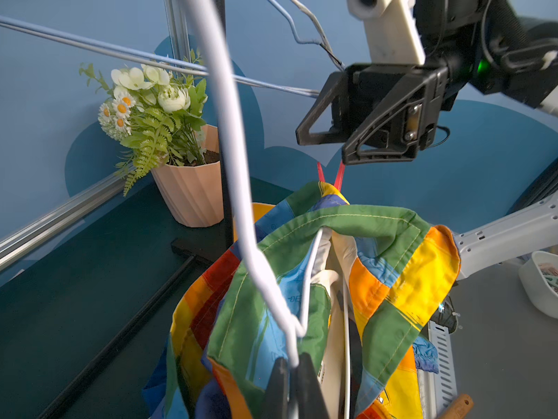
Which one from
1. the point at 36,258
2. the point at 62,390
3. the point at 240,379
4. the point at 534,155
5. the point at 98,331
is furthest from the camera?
the point at 534,155

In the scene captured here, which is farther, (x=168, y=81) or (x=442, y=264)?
(x=168, y=81)

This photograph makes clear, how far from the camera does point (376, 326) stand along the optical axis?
15.0cm

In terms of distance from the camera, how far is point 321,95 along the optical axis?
0.743 feet

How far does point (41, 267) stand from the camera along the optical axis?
466mm

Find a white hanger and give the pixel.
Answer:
(237, 174)

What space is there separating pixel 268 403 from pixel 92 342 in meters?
0.464

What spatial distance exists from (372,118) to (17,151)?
586 mm

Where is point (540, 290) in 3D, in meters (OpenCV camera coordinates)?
(0.622, 0.178, 0.515)

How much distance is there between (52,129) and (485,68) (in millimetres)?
669

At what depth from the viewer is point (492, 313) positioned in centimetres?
50.8

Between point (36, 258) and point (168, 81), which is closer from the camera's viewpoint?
point (168, 81)

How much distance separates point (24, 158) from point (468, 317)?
93.7 centimetres

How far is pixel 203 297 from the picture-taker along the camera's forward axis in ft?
0.898

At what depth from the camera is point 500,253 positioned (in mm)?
359

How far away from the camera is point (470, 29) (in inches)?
8.27

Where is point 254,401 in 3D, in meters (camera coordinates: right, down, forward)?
(-0.012, 0.089, 0.112)

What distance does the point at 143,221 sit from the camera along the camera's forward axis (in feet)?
1.900
